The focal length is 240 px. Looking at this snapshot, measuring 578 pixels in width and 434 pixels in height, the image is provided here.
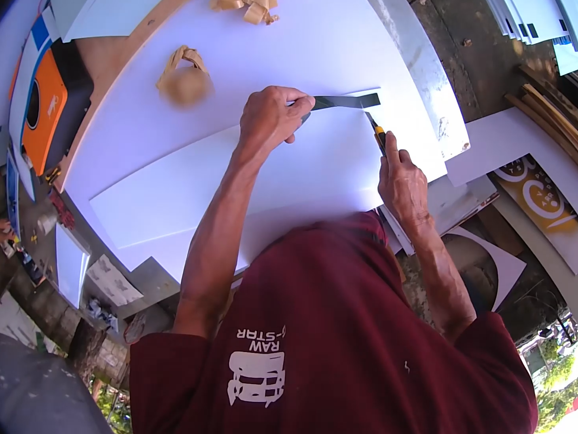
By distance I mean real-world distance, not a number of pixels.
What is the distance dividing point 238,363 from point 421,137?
0.485 m

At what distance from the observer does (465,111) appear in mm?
938

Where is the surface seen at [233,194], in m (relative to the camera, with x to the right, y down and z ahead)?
(-0.068, -0.027, 0.294)

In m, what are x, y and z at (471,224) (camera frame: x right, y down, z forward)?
(0.864, 0.032, 0.924)

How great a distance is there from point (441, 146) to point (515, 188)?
2.759 ft

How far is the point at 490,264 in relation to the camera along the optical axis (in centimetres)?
75.6

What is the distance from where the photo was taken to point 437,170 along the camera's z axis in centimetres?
44.4

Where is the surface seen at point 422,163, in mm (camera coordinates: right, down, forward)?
(271, -113, 439)

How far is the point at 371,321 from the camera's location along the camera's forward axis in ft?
0.716

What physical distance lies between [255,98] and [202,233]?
0.194m

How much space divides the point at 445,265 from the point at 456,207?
88.6cm

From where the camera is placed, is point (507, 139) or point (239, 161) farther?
point (507, 139)

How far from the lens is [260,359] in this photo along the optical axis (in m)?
0.209

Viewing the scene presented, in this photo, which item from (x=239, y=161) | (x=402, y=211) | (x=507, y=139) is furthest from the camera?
(x=507, y=139)

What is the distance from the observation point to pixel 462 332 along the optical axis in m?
0.269

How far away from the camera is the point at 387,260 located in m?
0.388

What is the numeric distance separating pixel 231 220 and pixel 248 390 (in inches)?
7.96

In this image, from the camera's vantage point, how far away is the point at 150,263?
70.9 centimetres

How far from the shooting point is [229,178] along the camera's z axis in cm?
29.1

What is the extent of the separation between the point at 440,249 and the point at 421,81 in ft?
1.032

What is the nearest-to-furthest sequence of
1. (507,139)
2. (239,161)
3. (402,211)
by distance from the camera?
(239,161) < (402,211) < (507,139)

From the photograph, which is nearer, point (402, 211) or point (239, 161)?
point (239, 161)
